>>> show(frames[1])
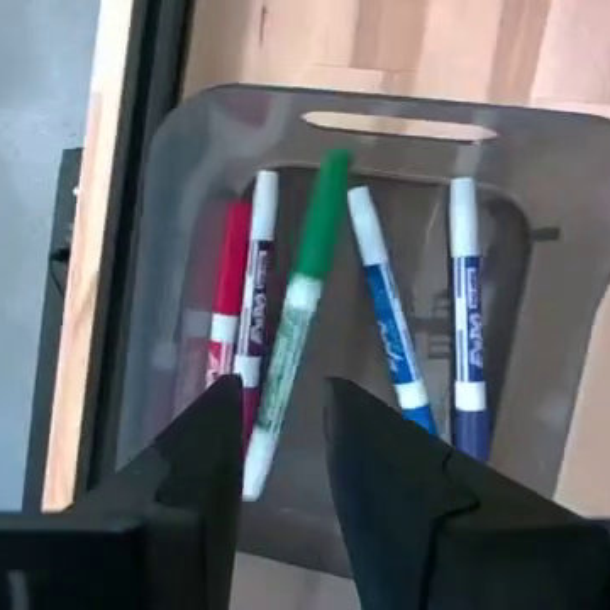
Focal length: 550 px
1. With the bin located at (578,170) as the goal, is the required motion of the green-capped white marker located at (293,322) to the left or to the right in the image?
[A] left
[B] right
[B]
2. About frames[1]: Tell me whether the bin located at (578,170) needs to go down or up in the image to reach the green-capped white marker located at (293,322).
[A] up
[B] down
[B]
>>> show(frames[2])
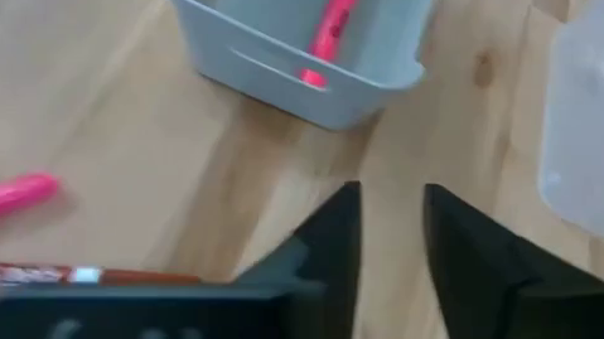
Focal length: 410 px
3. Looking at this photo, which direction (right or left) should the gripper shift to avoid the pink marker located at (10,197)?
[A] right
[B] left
[A]
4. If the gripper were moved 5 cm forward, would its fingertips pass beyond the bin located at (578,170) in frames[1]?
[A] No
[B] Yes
[A]
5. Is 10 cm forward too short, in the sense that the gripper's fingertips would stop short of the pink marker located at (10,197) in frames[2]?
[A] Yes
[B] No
[B]
